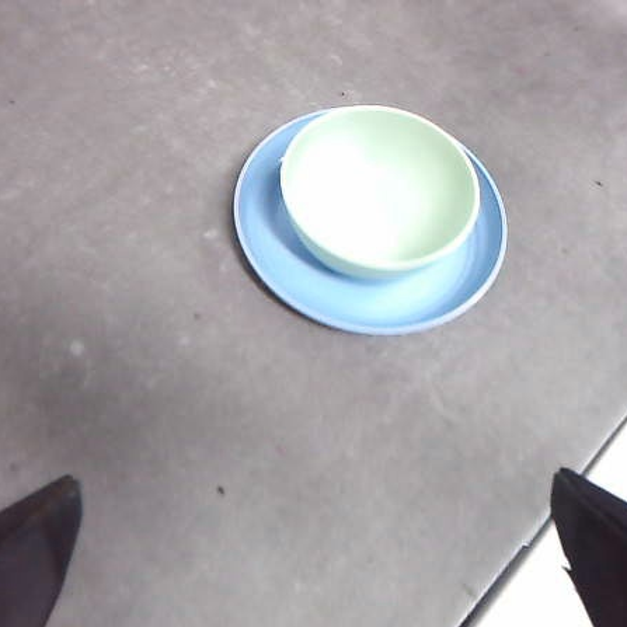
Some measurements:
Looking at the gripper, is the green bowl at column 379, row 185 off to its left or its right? Right.
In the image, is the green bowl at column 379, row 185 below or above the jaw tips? Above.
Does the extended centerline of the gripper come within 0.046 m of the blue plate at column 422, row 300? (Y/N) N.
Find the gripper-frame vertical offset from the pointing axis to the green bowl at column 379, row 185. Up: 0.007 m.
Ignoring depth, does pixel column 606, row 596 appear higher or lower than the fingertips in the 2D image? Lower.
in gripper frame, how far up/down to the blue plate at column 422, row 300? Down: 0.063 m.
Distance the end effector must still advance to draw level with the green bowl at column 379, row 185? 0.409 m.
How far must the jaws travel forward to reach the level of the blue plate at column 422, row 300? 0.330 m.
